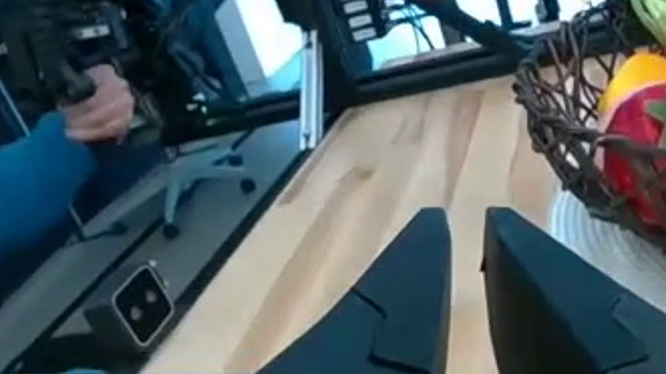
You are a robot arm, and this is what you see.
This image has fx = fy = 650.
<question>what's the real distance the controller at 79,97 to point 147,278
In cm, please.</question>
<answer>28.5 cm</answer>
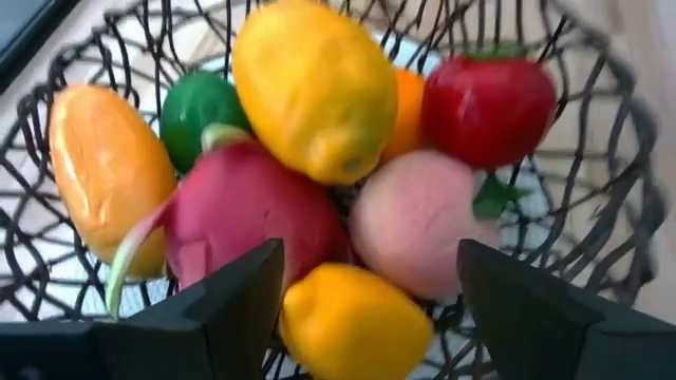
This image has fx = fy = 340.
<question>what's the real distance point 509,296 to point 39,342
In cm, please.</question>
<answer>8.3 cm</answer>
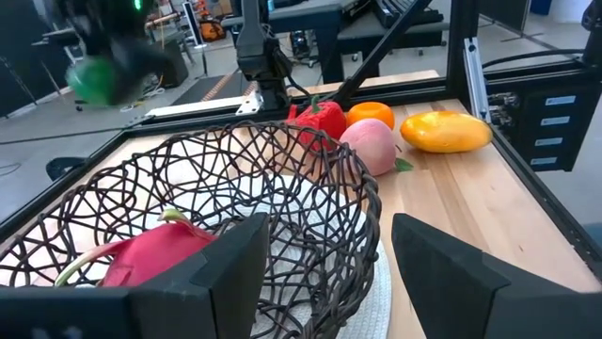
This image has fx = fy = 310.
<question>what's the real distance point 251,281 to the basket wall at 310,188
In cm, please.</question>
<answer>31.8 cm</answer>
